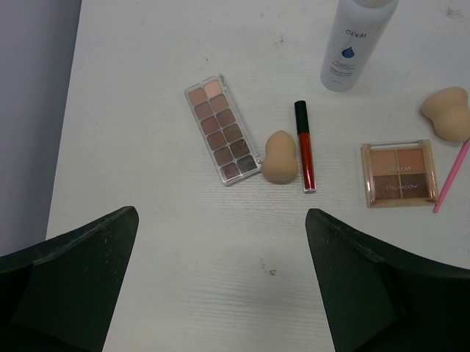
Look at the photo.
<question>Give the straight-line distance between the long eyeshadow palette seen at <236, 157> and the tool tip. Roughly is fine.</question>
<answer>That's about 19cm.</answer>
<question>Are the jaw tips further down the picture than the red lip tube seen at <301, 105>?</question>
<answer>Yes.</answer>
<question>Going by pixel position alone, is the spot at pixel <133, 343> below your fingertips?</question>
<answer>Yes.</answer>
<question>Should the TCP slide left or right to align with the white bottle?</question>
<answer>Right, I think.</answer>
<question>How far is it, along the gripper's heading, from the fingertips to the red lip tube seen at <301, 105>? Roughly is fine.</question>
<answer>The red lip tube: 19cm.</answer>
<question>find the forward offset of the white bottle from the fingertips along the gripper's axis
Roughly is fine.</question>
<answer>About 15cm, forward only.</answer>
